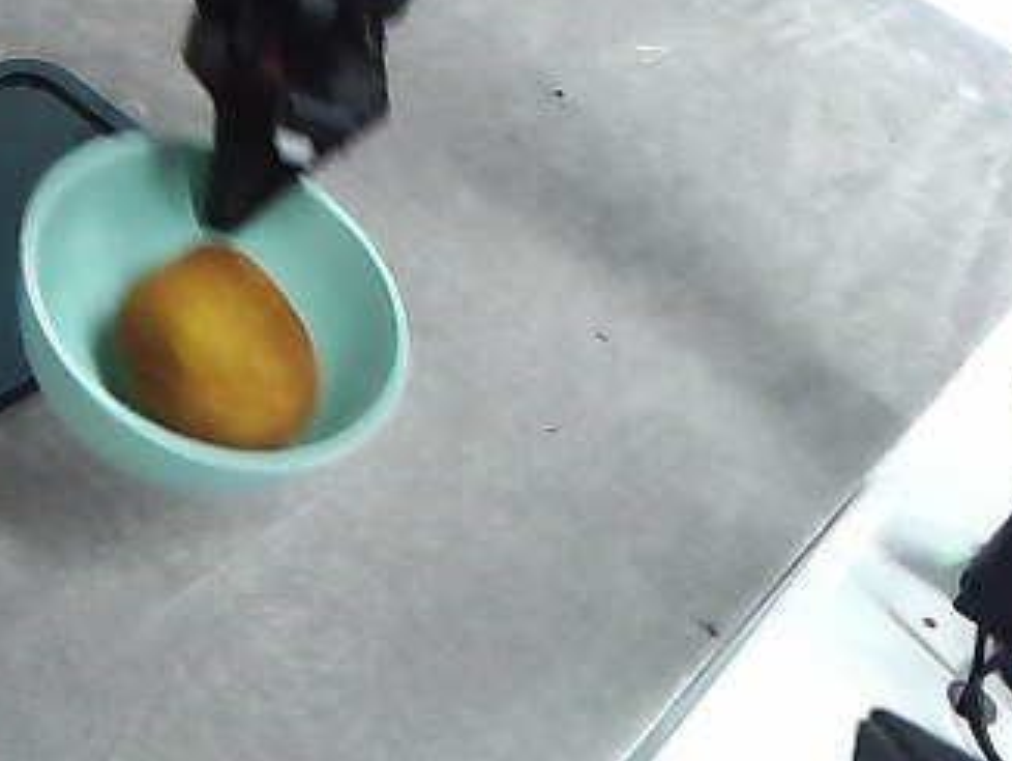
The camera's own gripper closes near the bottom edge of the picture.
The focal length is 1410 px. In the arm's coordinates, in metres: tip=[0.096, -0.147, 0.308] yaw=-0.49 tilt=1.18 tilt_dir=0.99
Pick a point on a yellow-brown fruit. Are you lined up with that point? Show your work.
Yellow-brown fruit: at (215, 349)
Going straight down, the gripper lands: below the image
Offset right in the image ≈ 0.003 m
Offset up in the image ≈ 0.293 m
Image right, in the arm's axes = (cos(yaw), sin(yaw)) = (cos(-0.49), sin(-0.49)) = (0.882, -0.471)
Image up, in the arm's axes = (-sin(yaw), cos(yaw)) = (0.471, 0.882)
Move = offset right * image right + offset up * image up = 0.003 * (0.882, -0.471) + 0.293 * (0.471, 0.882) = (0.141, 0.257) m
Target = tip + move = (0.096, -0.147) + (0.141, 0.257) = (0.237, 0.110) m
Length of the move = sqrt(0.141^2 + 0.257^2) = 0.293 m
Lined up (within 0.02 m)? 0.293 >= 0.02, so no
